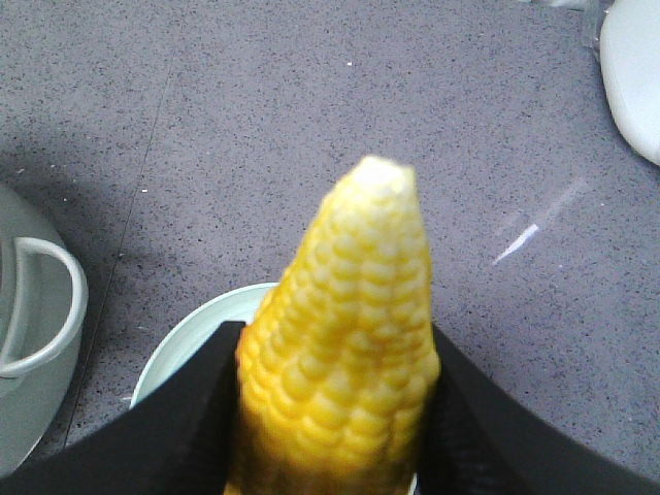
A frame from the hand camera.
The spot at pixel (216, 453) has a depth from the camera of 8.7 centimeters.
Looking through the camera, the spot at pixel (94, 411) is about 36.4 centimeters away.
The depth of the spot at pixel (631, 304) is 43.1 centimeters.
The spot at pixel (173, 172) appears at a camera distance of 43.9 centimeters.
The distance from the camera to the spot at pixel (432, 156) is 46.7 centimeters.
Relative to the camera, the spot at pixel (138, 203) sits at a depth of 42.6 centimeters.
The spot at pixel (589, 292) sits 43.2 centimeters from the camera.
